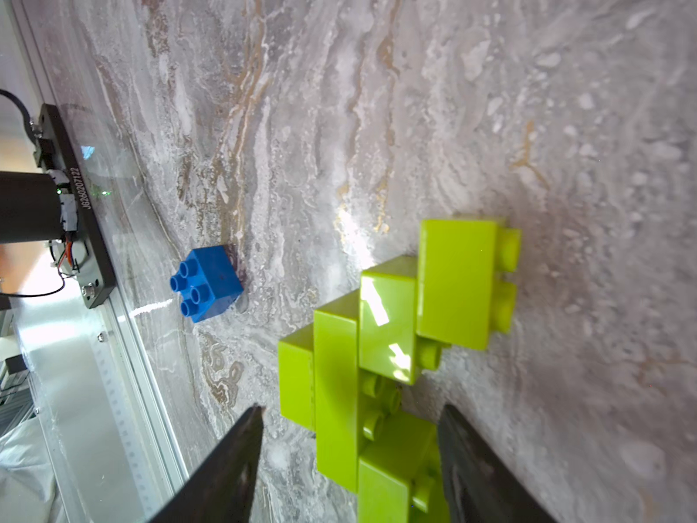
The green lego seen at (x=385, y=343) — depth? 3.7 inches
Range to the surface at (x=335, y=365)? 4.2 inches
Would you say the surface at (x=30, y=283) sits under 10 inches away from the camera? No
What is the distance between the camera and the surface at (x=663, y=475)? 3.4 inches
Which one is closer to the lens, the surface at (x=154, y=33) or the surface at (x=536, y=347), in this image? The surface at (x=536, y=347)
At what distance from the camera does the surface at (x=688, y=42) appear? 2.8 inches
What's the distance from my viewpoint to the surface at (x=403, y=25)? 4.2 inches
